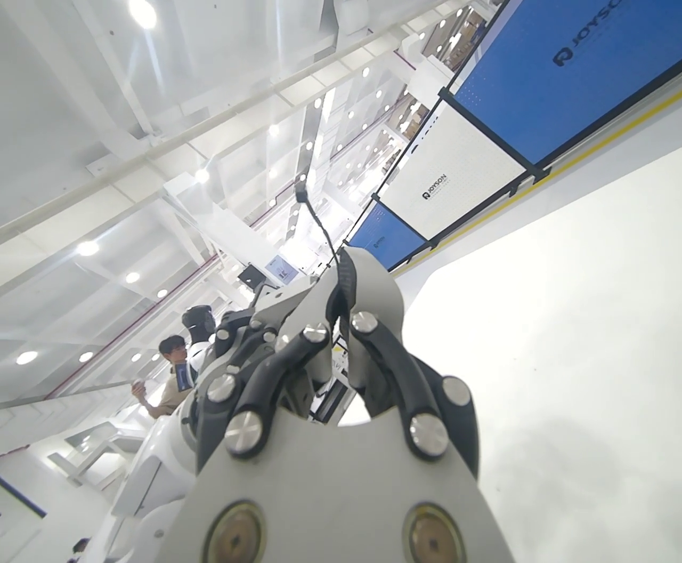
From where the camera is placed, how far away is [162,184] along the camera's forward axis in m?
4.867

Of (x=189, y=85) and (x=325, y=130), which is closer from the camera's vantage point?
(x=189, y=85)

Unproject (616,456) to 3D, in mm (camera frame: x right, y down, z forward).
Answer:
(180, 123, 157)

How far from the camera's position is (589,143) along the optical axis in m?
1.705

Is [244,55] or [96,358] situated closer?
[244,55]

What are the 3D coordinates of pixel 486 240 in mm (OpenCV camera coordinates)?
(1166, -249, 1965)

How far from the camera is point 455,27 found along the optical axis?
7980 millimetres

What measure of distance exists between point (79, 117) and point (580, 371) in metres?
6.465

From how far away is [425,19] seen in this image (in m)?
7.833

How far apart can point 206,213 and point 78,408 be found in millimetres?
5832

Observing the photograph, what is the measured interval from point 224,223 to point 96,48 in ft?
10.726

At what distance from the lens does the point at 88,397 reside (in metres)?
6.102

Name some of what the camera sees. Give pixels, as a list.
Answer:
- zip tie (317, 221)

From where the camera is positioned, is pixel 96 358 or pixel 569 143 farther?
pixel 96 358

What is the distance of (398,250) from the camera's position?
137.74 inches

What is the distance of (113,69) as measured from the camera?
384.9 centimetres

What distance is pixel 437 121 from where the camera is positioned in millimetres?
2165

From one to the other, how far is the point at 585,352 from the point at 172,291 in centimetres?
896.4
